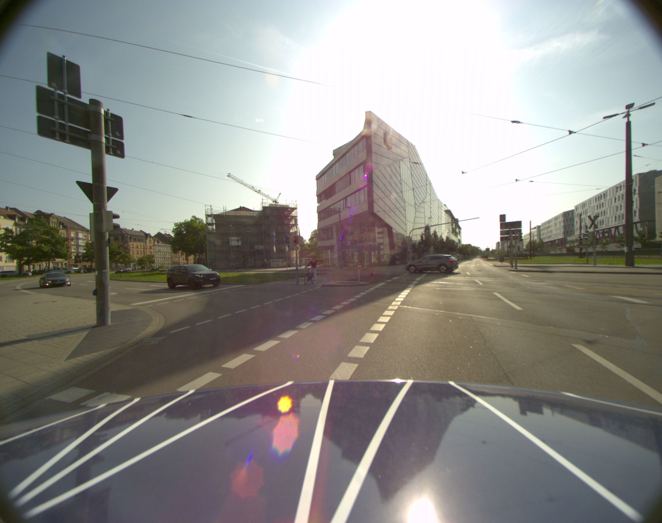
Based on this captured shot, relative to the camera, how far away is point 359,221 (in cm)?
4289

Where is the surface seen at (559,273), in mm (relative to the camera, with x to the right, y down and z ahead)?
(15741, 635, 16127)

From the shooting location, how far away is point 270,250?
190 ft

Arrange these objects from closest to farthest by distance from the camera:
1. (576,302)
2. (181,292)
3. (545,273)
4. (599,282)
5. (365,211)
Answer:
(576,302) → (599,282) → (181,292) → (545,273) → (365,211)

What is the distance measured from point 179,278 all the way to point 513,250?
28515 millimetres

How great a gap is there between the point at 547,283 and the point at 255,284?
17.2 meters

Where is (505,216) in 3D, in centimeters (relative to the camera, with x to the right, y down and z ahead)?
(2011, -553, 2702)

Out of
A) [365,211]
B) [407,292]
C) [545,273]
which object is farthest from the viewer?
[365,211]

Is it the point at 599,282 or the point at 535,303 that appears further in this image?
the point at 599,282

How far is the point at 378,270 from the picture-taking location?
92.8ft

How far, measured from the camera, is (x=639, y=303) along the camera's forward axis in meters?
6.62

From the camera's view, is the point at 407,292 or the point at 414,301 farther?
the point at 407,292

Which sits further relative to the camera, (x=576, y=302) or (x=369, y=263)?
(x=369, y=263)

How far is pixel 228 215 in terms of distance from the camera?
2102 inches

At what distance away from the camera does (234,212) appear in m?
57.0

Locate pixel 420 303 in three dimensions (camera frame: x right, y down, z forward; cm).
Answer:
(297, 133, 782)

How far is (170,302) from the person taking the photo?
442 inches

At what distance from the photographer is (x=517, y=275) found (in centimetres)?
1576

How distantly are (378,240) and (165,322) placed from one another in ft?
128

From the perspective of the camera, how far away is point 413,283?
44.8 ft

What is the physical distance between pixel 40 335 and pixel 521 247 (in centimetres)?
2801

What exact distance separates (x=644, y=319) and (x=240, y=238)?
56852mm

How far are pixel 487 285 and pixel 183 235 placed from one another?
8363cm
